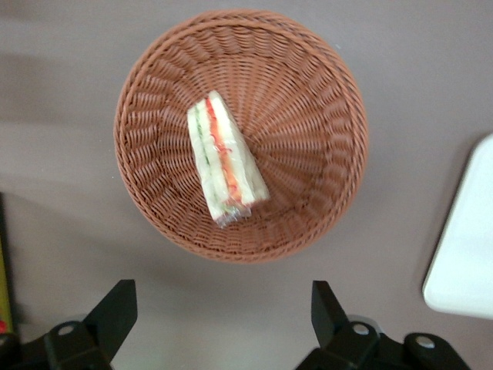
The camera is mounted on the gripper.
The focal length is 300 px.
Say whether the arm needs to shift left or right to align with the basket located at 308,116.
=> right
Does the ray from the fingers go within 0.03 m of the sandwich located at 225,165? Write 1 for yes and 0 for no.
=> 0
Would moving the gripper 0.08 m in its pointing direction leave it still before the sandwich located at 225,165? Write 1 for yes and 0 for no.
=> 1
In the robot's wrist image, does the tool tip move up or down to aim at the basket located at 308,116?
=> up
